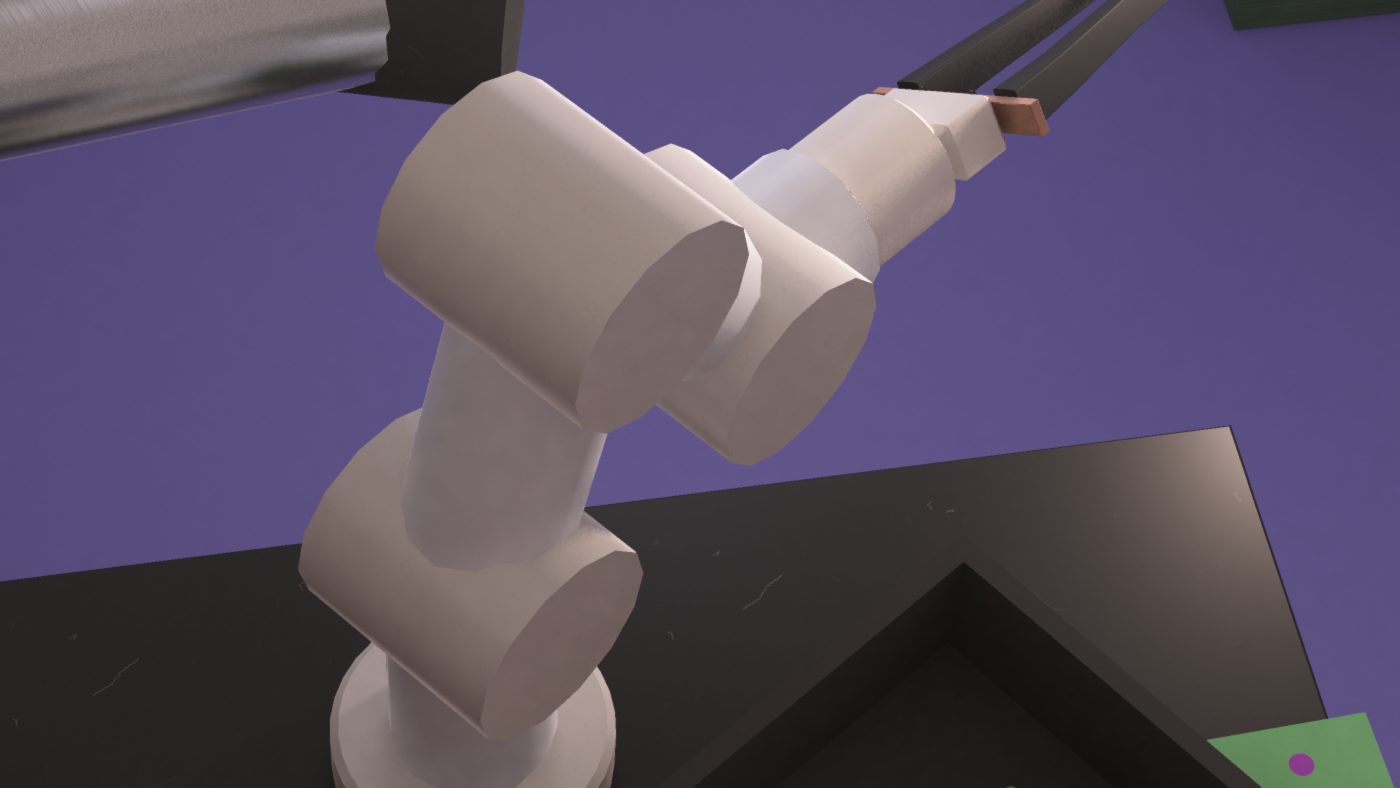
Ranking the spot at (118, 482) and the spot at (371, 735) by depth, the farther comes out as the spot at (118, 482).
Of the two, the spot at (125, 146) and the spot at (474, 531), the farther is the spot at (125, 146).
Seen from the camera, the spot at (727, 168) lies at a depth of 264 cm.
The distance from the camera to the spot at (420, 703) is 150 cm.
